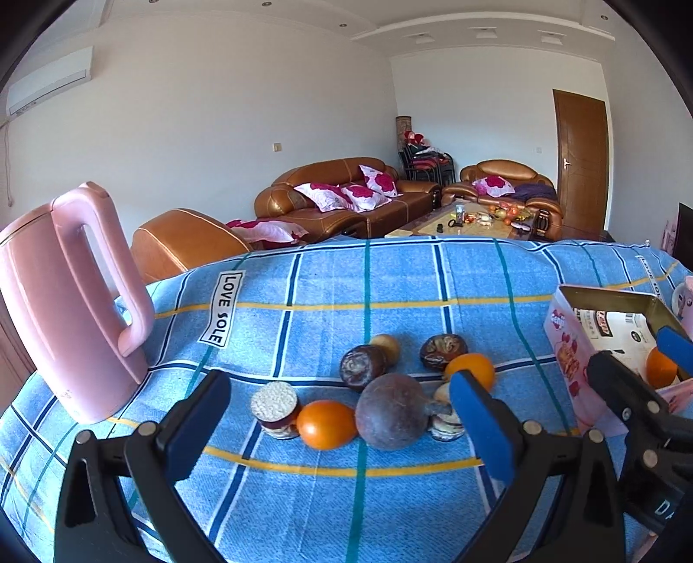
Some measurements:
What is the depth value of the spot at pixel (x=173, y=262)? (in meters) about 0.84 m
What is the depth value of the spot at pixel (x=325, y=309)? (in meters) about 0.26 m
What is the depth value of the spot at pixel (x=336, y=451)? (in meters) about 0.16 m
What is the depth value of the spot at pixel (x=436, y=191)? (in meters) about 3.05 m
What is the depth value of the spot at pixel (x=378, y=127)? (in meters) about 3.30 m
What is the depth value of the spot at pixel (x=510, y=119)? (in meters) about 2.58 m
